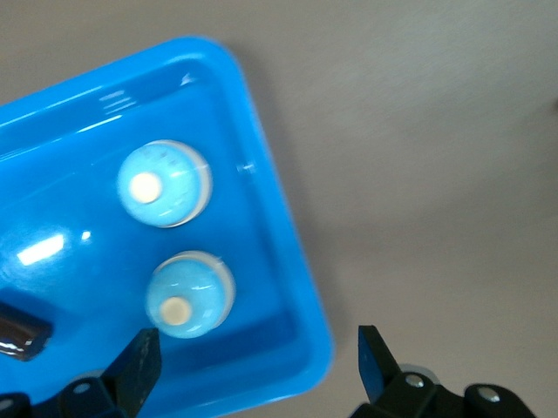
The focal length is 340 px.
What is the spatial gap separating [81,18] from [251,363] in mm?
300

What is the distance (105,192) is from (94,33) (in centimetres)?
12.1

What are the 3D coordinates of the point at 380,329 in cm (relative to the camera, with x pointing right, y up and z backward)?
(8.1, -9.7, -27.3)

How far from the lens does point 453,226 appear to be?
0.847 feet

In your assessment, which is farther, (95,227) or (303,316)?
(95,227)

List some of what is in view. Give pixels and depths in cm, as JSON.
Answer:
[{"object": "bell", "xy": [189, 294], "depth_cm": 23.4}]

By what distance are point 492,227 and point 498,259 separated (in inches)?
1.03

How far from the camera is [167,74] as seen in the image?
231 millimetres

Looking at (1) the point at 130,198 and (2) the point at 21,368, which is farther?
(2) the point at 21,368

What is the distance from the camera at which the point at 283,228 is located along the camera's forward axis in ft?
0.764

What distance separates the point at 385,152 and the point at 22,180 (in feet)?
0.942

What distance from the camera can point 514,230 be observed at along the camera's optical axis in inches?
10.08

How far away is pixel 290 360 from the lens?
0.863 feet

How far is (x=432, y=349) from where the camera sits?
27.2 centimetres

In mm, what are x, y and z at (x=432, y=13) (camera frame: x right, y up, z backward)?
(109, 141, -239)

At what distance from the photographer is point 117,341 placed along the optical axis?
11.13 inches

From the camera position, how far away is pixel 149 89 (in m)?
0.241

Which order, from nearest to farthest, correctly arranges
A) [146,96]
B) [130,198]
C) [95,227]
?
[130,198], [146,96], [95,227]
